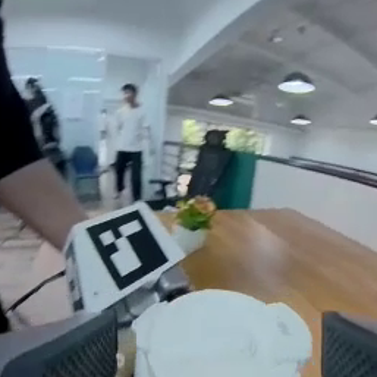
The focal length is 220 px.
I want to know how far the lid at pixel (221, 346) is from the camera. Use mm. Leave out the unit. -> 86
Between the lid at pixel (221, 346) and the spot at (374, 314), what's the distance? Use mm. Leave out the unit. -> 484
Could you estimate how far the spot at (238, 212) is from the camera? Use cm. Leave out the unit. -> 91.3
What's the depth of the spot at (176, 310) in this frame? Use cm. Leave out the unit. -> 10.9
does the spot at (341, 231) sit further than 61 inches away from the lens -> no
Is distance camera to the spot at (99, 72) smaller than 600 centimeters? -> yes
